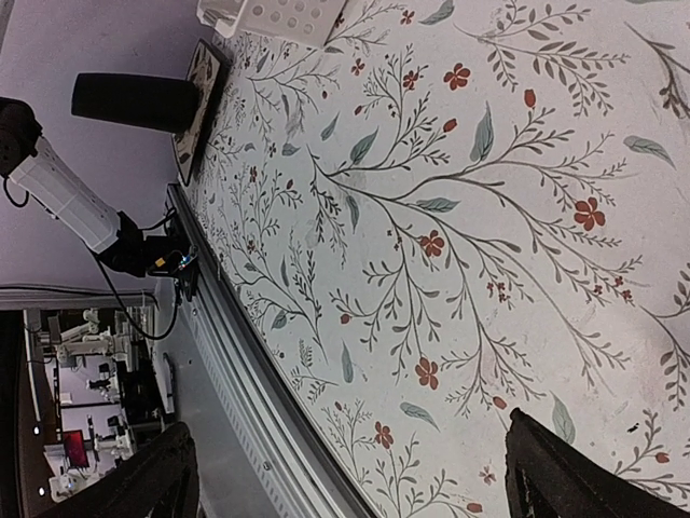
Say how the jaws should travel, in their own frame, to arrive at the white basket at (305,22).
Left by 3.4cm, up by 15.1cm, forward by 25.1cm.
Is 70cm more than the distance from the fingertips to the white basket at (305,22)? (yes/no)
Yes.
